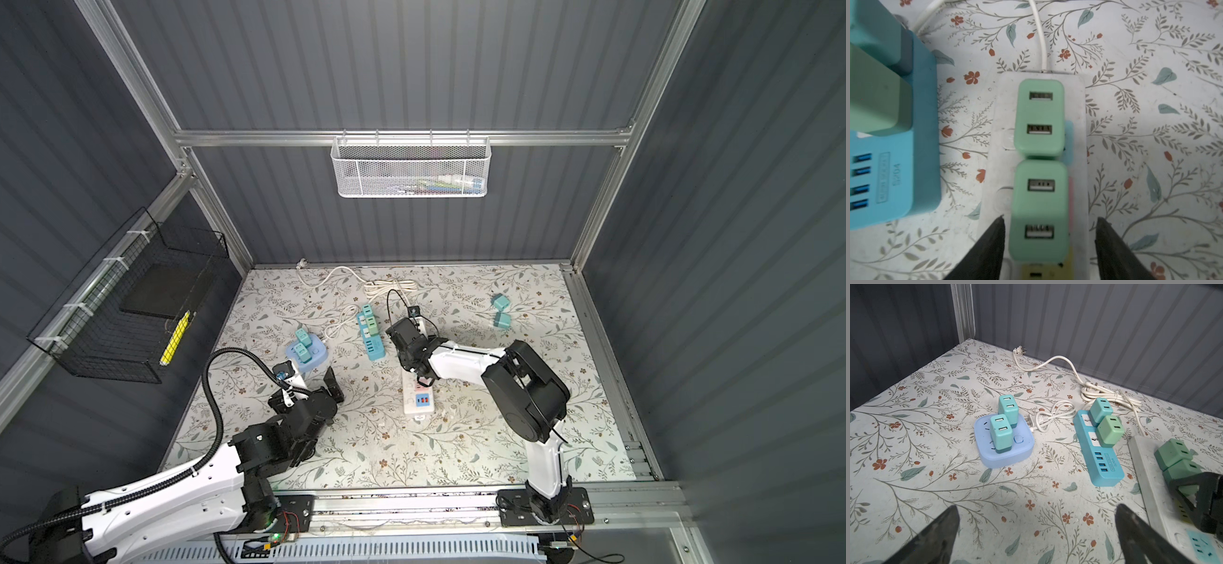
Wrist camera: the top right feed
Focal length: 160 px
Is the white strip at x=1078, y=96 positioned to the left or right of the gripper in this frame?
Right

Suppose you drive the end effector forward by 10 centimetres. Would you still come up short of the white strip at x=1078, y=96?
No

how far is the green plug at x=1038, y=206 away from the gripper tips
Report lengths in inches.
Around 1.3 inches

